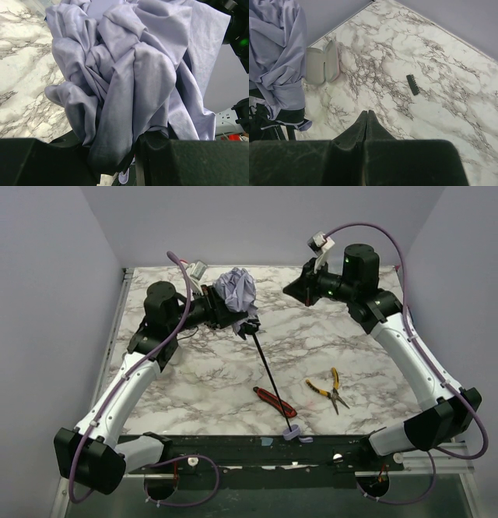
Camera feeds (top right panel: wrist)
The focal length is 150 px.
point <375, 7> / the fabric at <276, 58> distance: 70.2 cm
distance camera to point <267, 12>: 12.5 cm
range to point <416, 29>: 61.5 cm
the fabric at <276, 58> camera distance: 13.8 cm
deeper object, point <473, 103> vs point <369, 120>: Point <473, 103>
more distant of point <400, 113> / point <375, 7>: Point <375, 7>
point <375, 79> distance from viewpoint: 55.6 cm
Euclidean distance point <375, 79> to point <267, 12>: 44.1 cm
